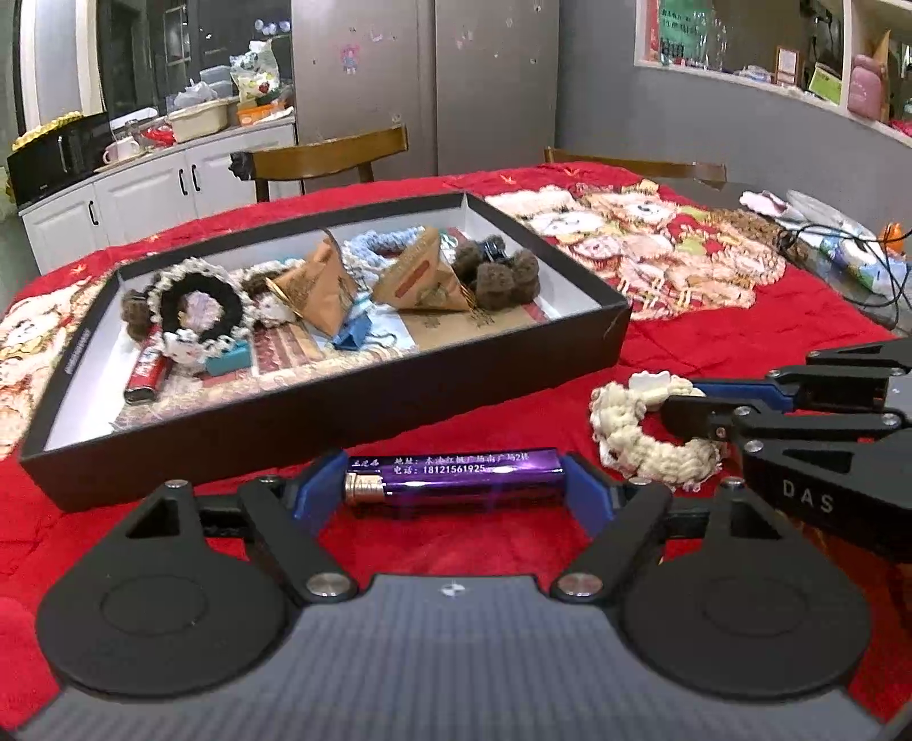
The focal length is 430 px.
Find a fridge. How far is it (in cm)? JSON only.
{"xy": [467, 73], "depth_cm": 117.7}
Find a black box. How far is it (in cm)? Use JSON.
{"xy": [334, 420], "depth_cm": 17.1}
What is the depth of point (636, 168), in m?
0.774
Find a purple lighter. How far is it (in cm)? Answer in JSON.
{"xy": [511, 474], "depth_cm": 14.8}
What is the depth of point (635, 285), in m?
0.289
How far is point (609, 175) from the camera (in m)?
0.555
